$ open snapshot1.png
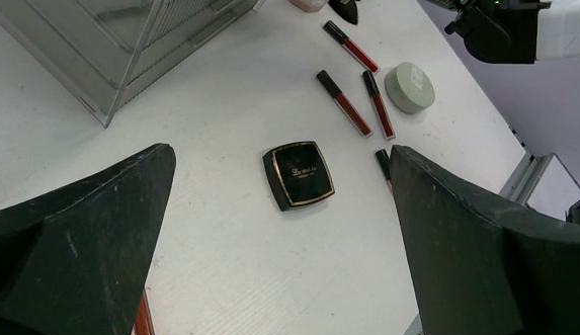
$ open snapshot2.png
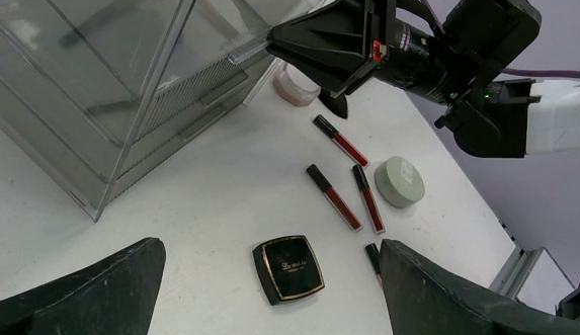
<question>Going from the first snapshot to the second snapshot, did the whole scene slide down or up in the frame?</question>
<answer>down</answer>
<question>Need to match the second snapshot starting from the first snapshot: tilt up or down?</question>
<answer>up</answer>
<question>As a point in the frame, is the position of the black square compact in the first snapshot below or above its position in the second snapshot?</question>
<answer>above</answer>
